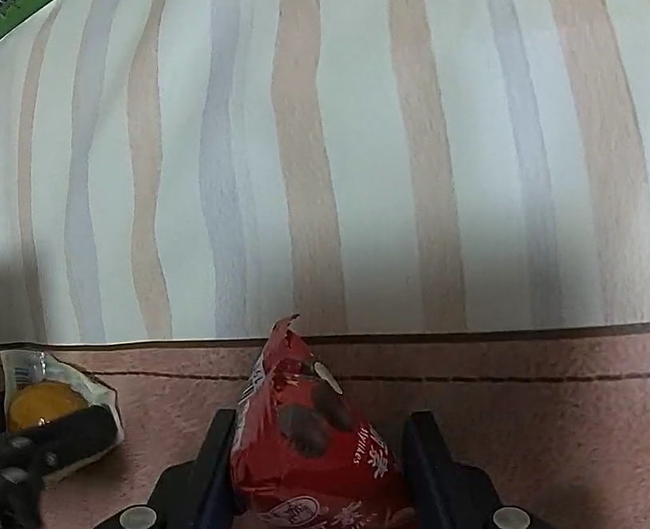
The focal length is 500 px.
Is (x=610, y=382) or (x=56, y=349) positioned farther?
(x=56, y=349)

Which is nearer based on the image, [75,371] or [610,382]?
[610,382]

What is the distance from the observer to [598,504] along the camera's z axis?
0.097 metres

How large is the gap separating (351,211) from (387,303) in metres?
0.025

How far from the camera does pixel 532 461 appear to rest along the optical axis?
10.5 cm

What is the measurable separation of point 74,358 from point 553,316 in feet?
0.522

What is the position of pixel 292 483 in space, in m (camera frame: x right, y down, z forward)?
(-0.006, 0.042, 0.089)

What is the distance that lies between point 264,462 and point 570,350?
74mm

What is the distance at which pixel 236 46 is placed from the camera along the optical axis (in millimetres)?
141

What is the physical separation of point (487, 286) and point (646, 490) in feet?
0.222

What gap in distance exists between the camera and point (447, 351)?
0.381 ft

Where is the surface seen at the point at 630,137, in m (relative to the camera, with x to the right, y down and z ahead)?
(0.075, -0.032, 0.102)

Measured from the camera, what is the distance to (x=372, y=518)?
0.094 meters

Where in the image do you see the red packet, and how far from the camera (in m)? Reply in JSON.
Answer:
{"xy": [315, 459], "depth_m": 0.091}

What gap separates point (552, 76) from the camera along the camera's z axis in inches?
4.29

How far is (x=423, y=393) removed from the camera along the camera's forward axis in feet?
0.385

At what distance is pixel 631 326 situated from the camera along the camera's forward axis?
0.100 metres
